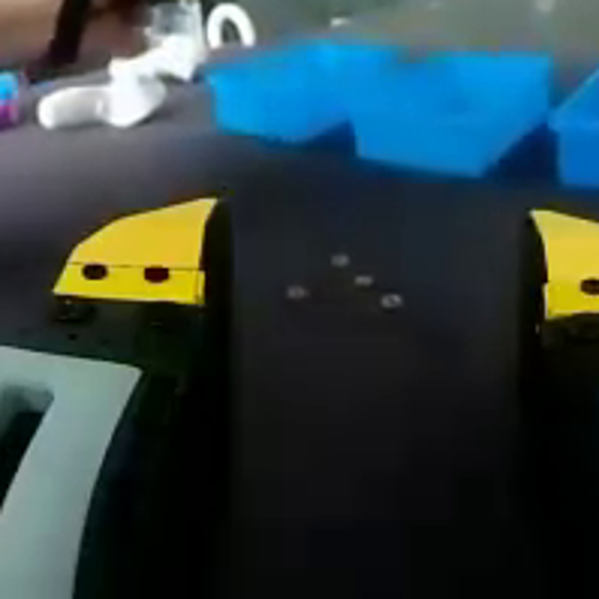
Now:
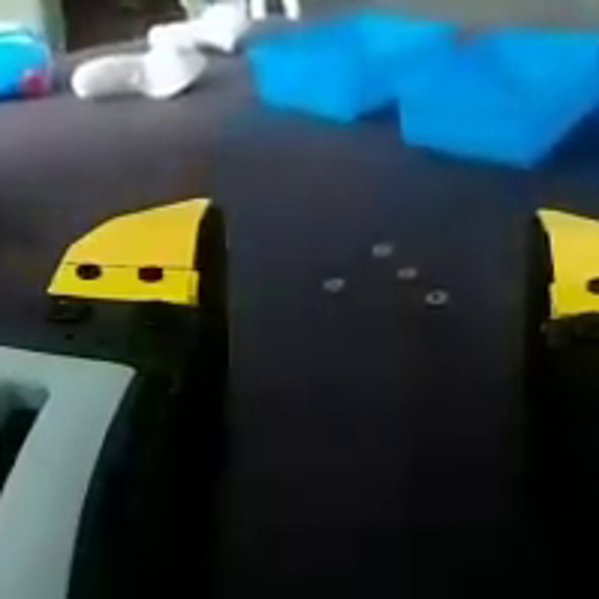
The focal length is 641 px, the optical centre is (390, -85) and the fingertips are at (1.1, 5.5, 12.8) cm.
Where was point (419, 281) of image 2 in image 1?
[375, 287]
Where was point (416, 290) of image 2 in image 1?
[372, 295]
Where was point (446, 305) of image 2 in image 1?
[403, 308]
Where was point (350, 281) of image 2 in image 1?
[311, 289]
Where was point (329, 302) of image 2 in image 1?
[290, 310]
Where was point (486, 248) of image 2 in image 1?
[437, 258]
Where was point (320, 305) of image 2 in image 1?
[283, 313]
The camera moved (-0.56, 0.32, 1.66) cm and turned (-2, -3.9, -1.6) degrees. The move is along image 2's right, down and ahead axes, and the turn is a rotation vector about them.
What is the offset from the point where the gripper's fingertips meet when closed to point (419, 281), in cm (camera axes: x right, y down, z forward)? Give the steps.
In image 1: (375, 287)
Lens distortion: too large to triangulate
Depth ~ 27.1 cm
Right of the camera ~ 1.4 cm
Down from the camera ~ 17.6 cm
Offset = (right, down, depth) - fingertips = (1.4, 17.6, 27.1) - (1.1, 5.5, 12.8) = (0.3, 12.1, 14.3) cm
Between the fingers? no
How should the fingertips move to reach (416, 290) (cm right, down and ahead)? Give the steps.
In image 1: (372, 295)
Lens distortion: too large to triangulate
Depth ~ 26.3 cm
Right of the camera ~ 1.2 cm
Down from the camera ~ 17.6 cm
Offset = (right, down, depth) - fingertips = (1.2, 17.6, 26.3) - (1.1, 5.5, 12.8) = (0.1, 12.1, 13.5) cm
Between the fingers? no
